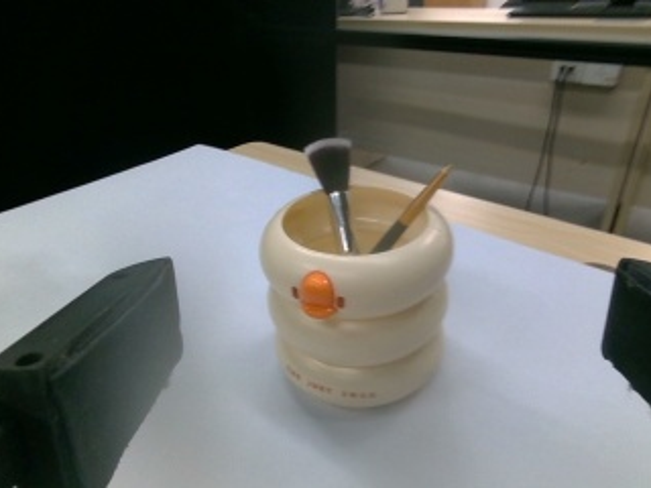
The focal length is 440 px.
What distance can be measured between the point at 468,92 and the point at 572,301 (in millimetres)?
1277

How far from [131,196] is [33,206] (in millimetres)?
108

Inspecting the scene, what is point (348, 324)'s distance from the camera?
0.213 m

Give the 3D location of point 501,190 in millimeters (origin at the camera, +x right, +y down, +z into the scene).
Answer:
(613, -187, 1501)

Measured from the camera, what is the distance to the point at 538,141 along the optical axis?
1.348m

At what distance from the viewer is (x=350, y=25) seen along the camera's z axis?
1305 millimetres

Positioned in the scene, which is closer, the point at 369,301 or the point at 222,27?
the point at 369,301

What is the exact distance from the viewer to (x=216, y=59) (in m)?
1.026

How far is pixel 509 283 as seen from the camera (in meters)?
0.333

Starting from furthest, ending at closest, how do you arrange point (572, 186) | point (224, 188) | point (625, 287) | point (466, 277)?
point (572, 186) → point (224, 188) → point (466, 277) → point (625, 287)

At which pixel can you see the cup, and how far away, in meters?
[359,306], 0.200 meters

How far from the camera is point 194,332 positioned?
314 mm

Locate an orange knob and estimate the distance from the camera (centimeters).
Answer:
(318, 291), 19.9 centimeters

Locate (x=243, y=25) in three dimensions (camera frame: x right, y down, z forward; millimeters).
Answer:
(-195, -522, 1061)

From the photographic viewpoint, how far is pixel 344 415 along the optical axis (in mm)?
245

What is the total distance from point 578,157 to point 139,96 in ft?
3.987

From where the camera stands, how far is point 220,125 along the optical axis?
108.1cm

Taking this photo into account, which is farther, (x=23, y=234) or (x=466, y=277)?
(x=23, y=234)

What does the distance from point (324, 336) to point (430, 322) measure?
0.055 meters
